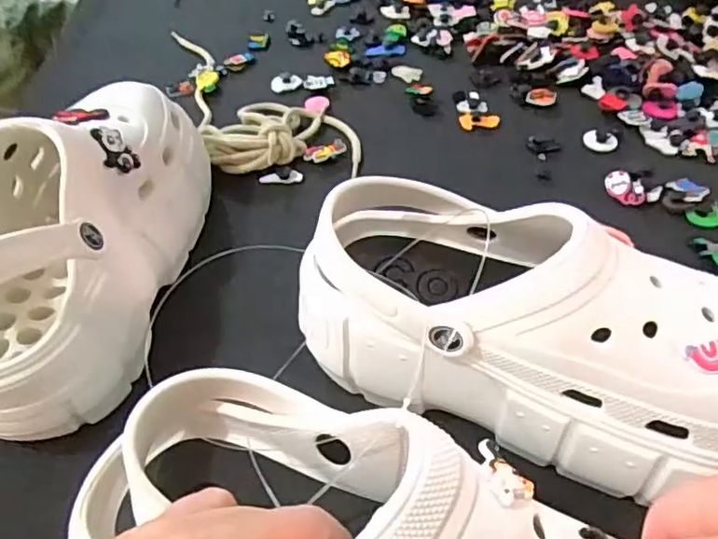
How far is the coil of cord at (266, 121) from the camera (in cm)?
53.8
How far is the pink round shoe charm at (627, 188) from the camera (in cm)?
44.8
